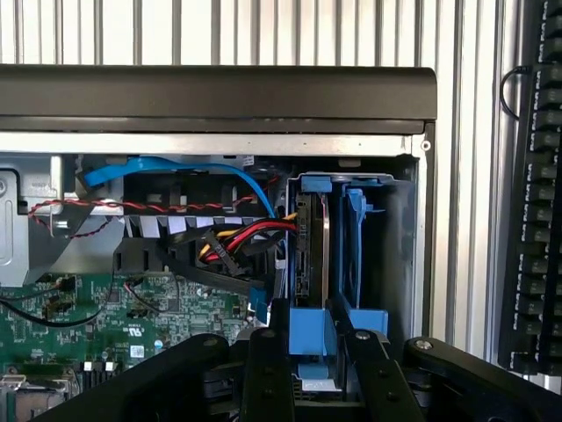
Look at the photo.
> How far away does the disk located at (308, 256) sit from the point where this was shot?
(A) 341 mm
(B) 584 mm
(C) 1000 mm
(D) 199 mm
(D)
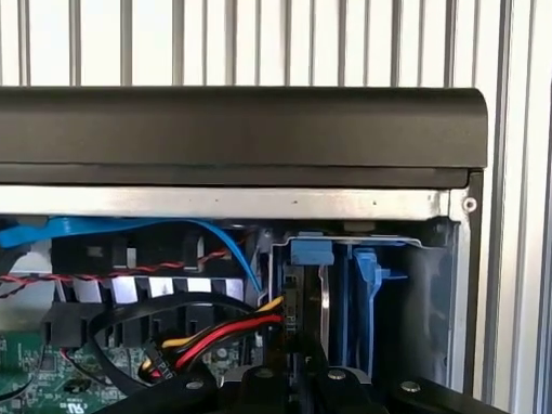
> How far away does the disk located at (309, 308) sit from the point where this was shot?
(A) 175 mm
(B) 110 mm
(A)
